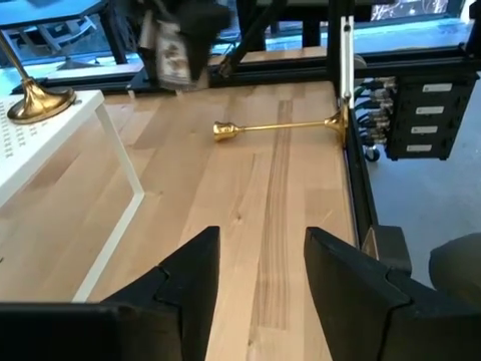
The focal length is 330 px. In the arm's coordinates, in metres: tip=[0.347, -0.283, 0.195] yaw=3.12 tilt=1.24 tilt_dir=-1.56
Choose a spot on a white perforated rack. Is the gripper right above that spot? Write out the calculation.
White perforated rack: at (11, 148)
Going straight down, the gripper lands: below the image
Offset right in the image ≈ -0.207 m
Offset up in the image ≈ 0.161 m
Image right, in the arm's axes = (cos(yaw), sin(yaw)) = (cos(3.12), sin(3.12)) = (-1.000, 0.022)
Image up, in the arm's axes = (-sin(yaw), cos(yaw)) = (-0.022, -1.000)
Move = offset right · image right + offset up · image up = -0.207 · (-1.000, 0.022) + 0.161 · (-0.022, -1.000) = (0.203, -0.166) m
Target = tip + move = (0.347, -0.283) + (0.203, -0.166) = (0.550, -0.449) m
Distance to move = √(0.203² + (-0.166)²) = 0.262 m
Lined up (within 0.02 m)? 0.262 ≥ 0.02, so no
